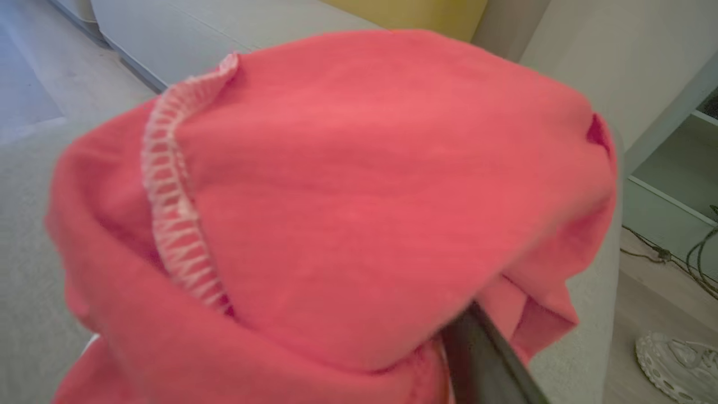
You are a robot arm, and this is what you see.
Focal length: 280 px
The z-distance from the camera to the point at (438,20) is 84.4 centimetres.
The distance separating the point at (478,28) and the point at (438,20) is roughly 20.7 centimetres.
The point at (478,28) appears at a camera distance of 95.5 centimetres.
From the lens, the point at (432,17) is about 83.8 centimetres away.
